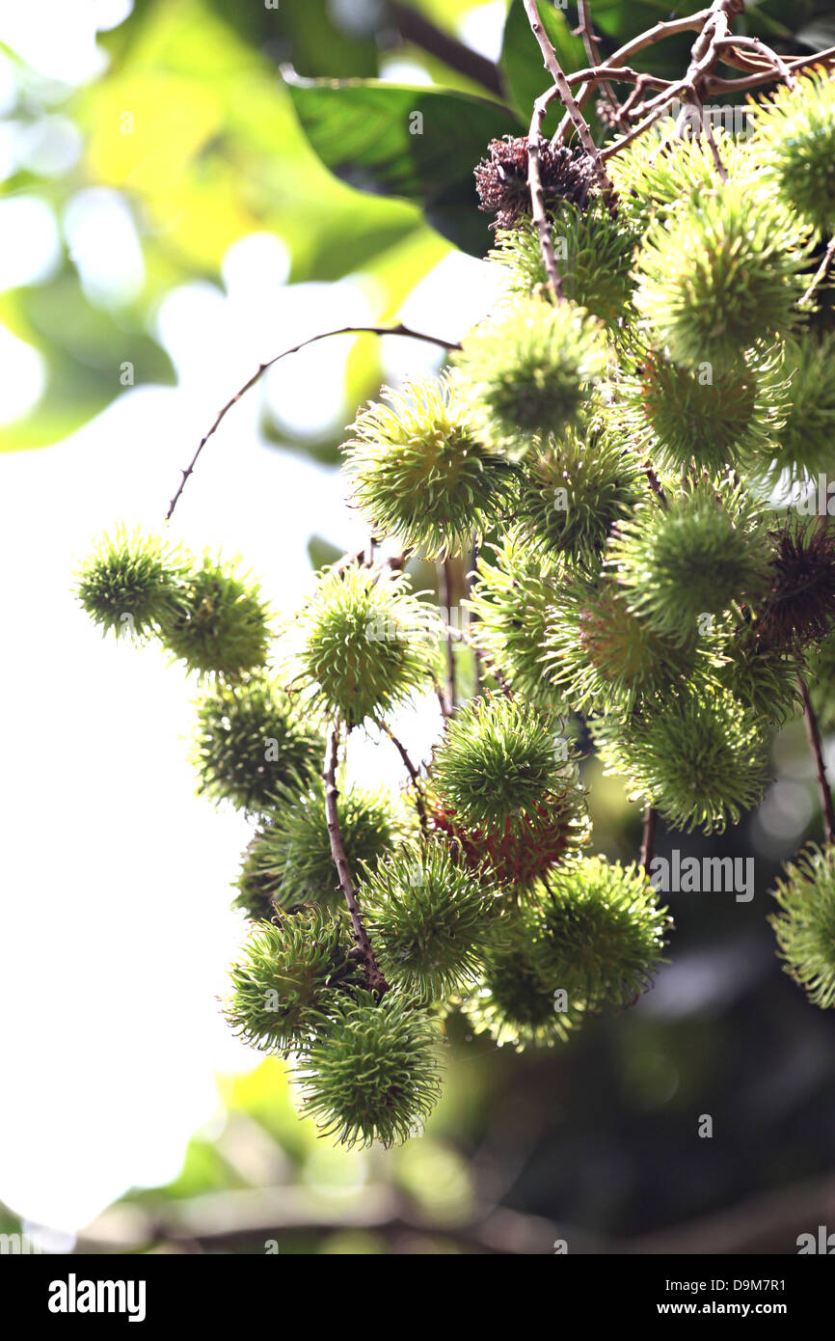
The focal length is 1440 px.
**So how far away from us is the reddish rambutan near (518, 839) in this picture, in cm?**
38

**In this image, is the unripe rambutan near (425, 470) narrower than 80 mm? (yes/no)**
Yes.

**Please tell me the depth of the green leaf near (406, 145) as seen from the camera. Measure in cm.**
53

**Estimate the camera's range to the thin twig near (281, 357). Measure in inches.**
16

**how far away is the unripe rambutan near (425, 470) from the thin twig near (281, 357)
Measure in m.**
0.07

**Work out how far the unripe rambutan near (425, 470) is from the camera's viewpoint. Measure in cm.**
37

